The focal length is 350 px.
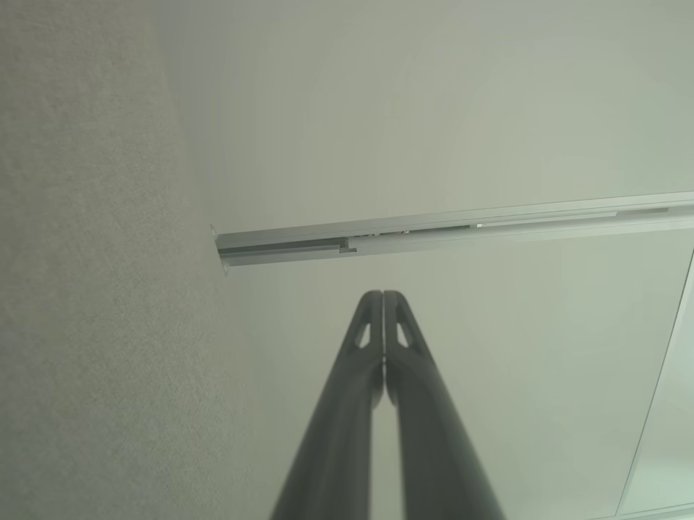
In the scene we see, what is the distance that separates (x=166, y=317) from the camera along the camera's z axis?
0.854 feet

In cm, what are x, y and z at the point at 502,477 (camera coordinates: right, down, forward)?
(44.6, 62.9, 93.5)

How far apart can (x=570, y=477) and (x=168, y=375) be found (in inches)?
47.11

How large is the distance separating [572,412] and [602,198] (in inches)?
22.74

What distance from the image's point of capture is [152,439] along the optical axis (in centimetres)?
22.2

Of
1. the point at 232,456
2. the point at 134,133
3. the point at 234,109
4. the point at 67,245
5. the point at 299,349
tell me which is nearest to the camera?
the point at 67,245

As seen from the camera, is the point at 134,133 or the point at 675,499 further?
the point at 675,499

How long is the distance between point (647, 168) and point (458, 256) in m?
0.418

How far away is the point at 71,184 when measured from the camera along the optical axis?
0.643 feet

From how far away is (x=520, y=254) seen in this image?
2.374 ft

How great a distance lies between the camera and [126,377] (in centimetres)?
21.1

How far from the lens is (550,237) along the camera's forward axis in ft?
2.307

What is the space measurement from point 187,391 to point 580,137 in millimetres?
747

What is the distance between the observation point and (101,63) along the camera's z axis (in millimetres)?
232

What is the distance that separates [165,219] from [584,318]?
2.846 ft

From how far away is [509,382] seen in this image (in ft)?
2.729

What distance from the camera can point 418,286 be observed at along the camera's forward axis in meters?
0.753

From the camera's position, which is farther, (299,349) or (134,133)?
(299,349)

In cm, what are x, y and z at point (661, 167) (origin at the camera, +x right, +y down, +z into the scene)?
(63.5, -19.2, 64.1)

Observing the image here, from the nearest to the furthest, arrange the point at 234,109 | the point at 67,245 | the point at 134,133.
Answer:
the point at 67,245 < the point at 134,133 < the point at 234,109

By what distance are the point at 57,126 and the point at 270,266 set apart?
562 mm

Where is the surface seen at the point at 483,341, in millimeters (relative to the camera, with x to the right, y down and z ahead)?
(321, 192, 794)

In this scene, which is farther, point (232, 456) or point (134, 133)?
point (232, 456)
